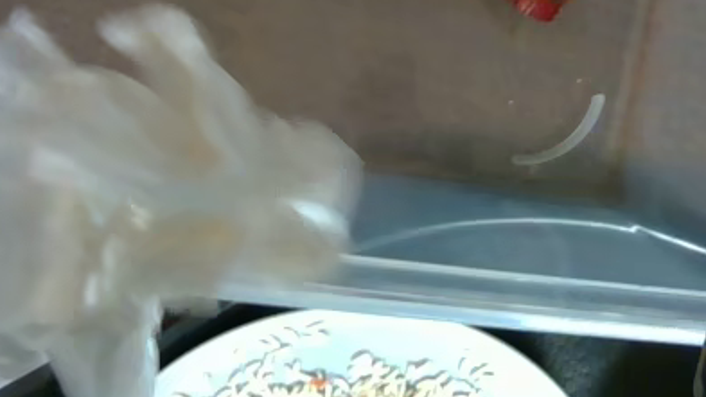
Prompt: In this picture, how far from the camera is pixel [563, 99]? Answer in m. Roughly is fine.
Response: 0.20 m.

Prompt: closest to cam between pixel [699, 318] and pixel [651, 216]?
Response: Pixel [699, 318].

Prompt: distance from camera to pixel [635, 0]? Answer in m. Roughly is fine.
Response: 0.19 m.

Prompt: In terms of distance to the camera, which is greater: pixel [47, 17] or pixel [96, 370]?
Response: Pixel [47, 17].

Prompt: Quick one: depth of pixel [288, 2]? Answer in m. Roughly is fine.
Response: 0.19 m.

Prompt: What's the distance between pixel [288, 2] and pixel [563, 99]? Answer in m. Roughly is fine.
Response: 0.10 m.

